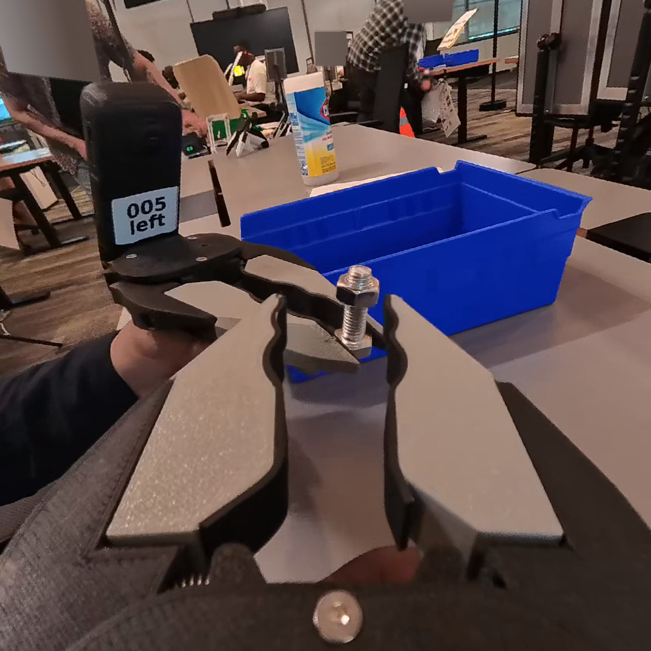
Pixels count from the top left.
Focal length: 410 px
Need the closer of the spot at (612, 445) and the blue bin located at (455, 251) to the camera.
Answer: spot at (612, 445)
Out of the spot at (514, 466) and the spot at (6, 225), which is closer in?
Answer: spot at (514, 466)
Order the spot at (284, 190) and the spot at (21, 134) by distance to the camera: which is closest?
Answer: spot at (284, 190)
